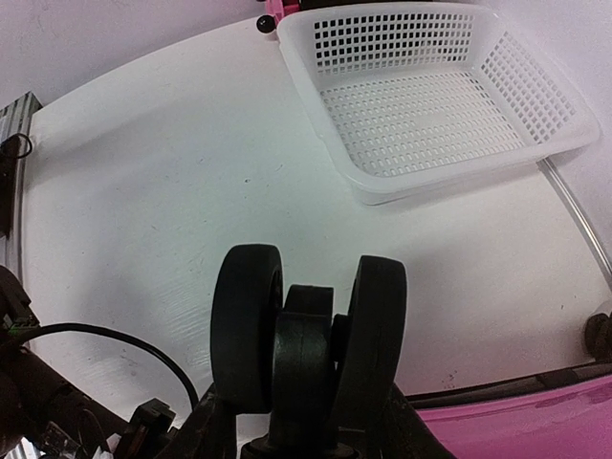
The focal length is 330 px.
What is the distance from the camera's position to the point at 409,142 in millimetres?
380

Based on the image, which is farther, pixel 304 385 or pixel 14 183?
pixel 14 183

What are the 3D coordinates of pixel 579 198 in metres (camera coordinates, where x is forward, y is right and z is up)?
(0.347, 0.396, 0.045)

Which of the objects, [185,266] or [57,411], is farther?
[185,266]

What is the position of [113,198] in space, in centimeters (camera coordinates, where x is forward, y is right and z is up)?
(36.3, -23.1, 4.0)

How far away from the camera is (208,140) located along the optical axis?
15.40 inches

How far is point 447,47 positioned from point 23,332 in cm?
59.4

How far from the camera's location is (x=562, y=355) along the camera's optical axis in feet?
0.878

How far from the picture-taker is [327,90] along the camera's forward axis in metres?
0.417

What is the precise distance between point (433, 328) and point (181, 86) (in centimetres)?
45.9

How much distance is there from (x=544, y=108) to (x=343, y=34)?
0.287 m

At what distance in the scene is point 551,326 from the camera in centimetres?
28.2

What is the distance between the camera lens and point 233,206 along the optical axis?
0.352 meters

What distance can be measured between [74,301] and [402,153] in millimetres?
422

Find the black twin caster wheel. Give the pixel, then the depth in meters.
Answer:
(306, 335), 0.073 meters

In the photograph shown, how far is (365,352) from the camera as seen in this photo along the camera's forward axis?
0.068 metres

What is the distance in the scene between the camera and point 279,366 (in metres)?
0.072

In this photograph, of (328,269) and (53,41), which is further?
(53,41)
